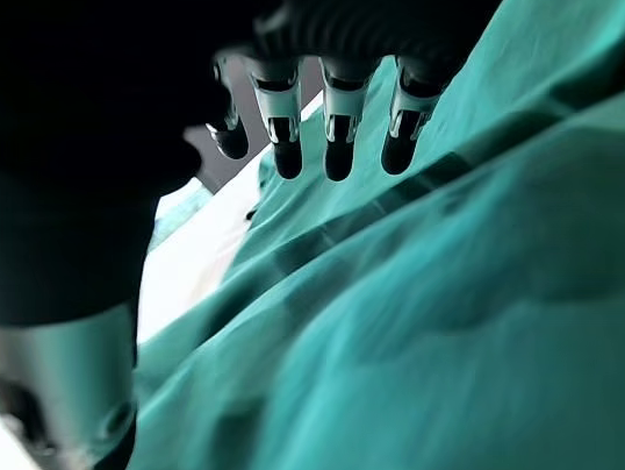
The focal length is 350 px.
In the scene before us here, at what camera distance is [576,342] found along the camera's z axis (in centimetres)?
10.4

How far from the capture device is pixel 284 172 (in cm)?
19.6

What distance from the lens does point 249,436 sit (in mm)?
153

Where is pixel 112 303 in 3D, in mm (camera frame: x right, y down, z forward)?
(-43, 14, 74)

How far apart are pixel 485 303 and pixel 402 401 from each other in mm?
49

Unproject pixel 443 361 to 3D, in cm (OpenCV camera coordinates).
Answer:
(4.8, 4.6, 12.5)

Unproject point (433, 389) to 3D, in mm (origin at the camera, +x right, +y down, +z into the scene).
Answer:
(43, 54, 120)

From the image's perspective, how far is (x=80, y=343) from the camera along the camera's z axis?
2.85 inches

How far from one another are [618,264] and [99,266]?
0.496 feet

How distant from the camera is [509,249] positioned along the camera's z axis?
14.2cm

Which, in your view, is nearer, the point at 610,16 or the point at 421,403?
the point at 421,403

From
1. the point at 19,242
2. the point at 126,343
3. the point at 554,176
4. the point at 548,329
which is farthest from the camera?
the point at 554,176

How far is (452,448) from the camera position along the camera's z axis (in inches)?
4.06

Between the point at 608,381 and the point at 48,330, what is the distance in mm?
139

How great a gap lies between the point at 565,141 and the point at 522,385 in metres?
0.12

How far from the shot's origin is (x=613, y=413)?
3.49 inches

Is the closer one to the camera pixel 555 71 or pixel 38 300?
pixel 38 300

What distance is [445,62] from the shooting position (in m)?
0.10

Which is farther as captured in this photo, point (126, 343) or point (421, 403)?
point (421, 403)

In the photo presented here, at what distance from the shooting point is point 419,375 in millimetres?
127

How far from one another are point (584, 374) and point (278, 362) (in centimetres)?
12.3

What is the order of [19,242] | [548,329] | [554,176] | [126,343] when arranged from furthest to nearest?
[554,176], [548,329], [126,343], [19,242]

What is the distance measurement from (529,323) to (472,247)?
4.4 cm
